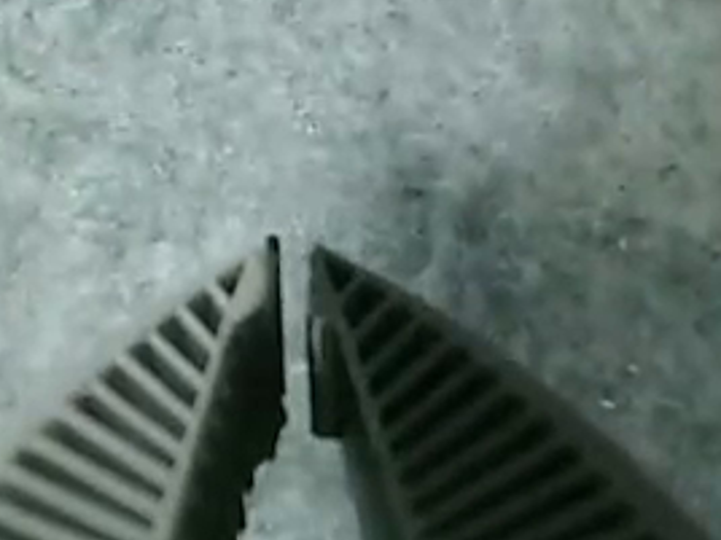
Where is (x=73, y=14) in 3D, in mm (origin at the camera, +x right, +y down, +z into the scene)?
(-39, -35, 166)

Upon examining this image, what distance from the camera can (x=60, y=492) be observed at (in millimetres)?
96

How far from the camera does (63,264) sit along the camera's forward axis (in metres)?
0.162

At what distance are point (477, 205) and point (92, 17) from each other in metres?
0.059

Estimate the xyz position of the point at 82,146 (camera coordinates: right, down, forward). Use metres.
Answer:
(-0.037, -0.017, 0.164)

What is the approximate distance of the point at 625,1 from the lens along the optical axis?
0.157m

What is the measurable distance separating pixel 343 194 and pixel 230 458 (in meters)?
0.057

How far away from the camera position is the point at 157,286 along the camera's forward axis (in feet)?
0.525

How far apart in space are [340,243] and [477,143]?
0.072ft

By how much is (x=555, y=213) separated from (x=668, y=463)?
3.3 cm

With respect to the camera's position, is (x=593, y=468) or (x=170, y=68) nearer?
(x=593, y=468)

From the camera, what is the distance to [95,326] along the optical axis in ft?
0.526

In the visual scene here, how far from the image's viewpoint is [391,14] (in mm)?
161

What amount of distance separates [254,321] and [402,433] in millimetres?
22

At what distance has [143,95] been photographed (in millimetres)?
163

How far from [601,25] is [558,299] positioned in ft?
0.120

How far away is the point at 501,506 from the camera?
0.313 feet

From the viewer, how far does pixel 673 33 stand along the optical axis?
6.13 inches

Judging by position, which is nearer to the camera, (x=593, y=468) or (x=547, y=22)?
(x=593, y=468)

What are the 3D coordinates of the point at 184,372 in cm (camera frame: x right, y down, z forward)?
(-1.5, 0.9, 10.9)
